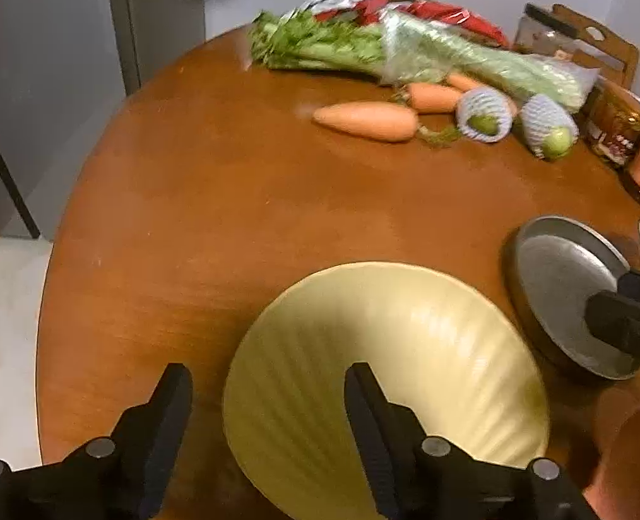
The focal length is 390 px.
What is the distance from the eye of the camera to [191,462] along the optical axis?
150 millimetres

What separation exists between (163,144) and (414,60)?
27.1 centimetres

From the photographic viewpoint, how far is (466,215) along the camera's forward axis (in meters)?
0.283

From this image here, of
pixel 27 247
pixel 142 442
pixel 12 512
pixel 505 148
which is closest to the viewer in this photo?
pixel 12 512

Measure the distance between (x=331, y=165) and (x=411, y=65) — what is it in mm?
180

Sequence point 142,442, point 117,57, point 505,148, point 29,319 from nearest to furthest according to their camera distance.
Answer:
point 142,442 < point 505,148 < point 117,57 < point 29,319

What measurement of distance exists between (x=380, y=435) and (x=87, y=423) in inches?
5.77

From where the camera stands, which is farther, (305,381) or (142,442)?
(305,381)

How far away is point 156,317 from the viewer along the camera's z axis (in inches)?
7.62

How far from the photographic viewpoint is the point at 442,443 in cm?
7.9

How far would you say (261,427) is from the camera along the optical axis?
14.6cm

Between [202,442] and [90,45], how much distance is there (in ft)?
2.595

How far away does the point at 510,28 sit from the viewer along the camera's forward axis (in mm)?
1142

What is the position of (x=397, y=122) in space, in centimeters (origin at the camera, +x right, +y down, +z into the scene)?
(6.8, -11.6, 31.0)

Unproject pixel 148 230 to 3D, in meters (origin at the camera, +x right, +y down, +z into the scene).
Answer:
(-0.109, -0.019, 0.231)

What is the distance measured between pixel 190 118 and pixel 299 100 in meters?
0.108

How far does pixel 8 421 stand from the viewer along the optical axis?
2.326 ft

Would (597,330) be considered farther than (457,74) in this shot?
No

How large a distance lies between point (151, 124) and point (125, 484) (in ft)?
1.041

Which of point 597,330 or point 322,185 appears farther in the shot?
point 322,185

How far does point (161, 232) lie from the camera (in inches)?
9.11

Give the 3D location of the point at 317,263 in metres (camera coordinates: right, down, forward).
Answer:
(-0.002, 0.002, 0.232)

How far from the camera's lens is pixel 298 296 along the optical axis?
0.182 metres
